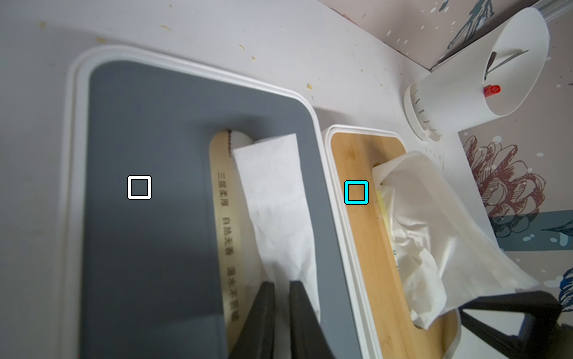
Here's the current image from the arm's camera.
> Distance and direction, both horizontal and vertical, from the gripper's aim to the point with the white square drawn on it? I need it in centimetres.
6.3 cm to the left, 4.4 cm up
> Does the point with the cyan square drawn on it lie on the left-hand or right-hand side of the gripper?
right
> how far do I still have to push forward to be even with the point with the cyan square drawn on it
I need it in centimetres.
6.7 cm
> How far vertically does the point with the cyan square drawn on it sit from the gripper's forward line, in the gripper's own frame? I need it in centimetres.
0.9 cm up
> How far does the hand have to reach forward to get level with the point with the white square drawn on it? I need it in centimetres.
1.5 cm
